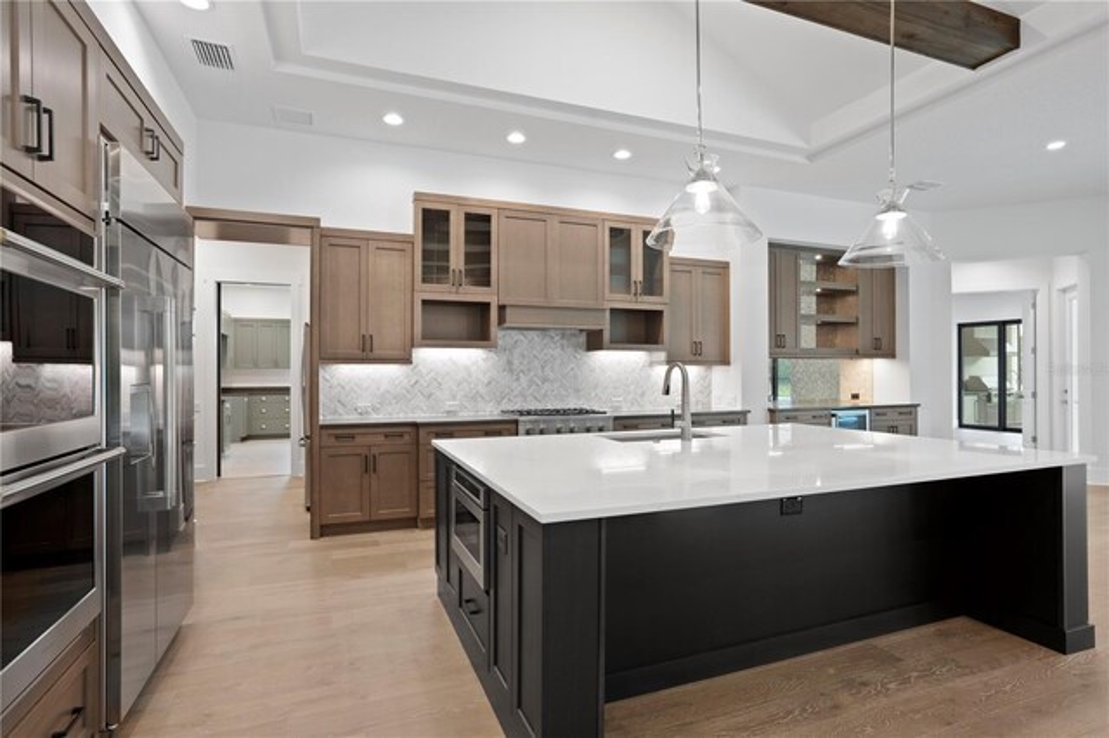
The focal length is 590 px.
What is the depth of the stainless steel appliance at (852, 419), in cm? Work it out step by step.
Edges: (831, 419), (869, 419)
Real span ≈ 40.2 cm
Apparent span = 869 - 831 = 38 px
Distance from the camera = focal length × real span / apparent span = 590 × 40.2 / 38 = 624.2 cm
